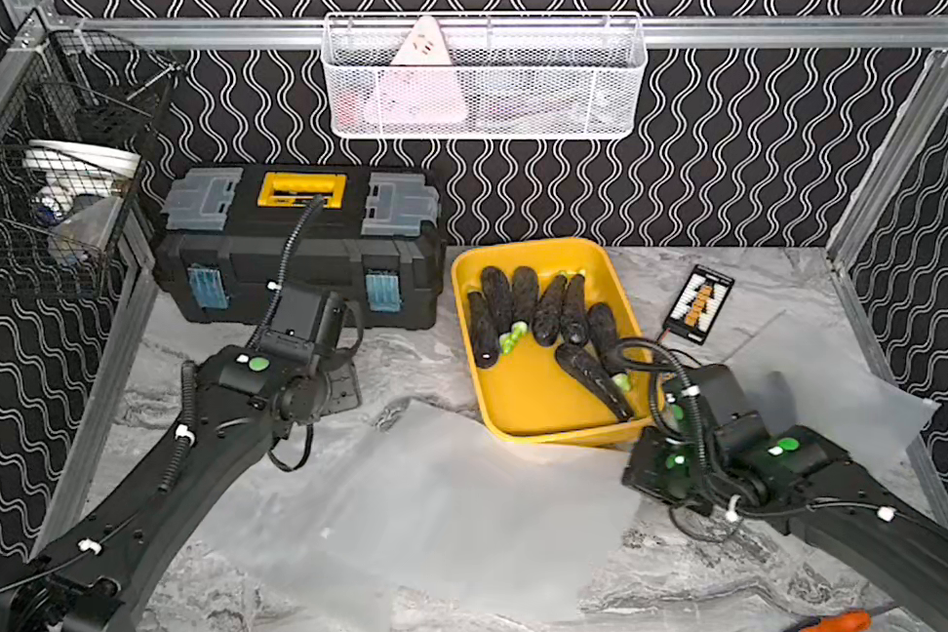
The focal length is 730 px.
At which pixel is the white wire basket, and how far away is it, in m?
(418, 74), 0.937 m
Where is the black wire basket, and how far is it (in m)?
(40, 210), 0.861 m
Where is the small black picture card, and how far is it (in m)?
(698, 306), 1.132 m
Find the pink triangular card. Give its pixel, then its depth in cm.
(421, 86), 88.0 cm
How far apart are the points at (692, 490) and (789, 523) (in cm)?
13.5
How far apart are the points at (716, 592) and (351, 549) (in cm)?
44.6
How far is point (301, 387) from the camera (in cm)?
60.6
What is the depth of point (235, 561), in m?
0.903
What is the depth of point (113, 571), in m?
0.440
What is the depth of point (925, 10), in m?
0.939
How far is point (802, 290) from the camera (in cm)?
119.4
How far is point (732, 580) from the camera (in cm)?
88.8
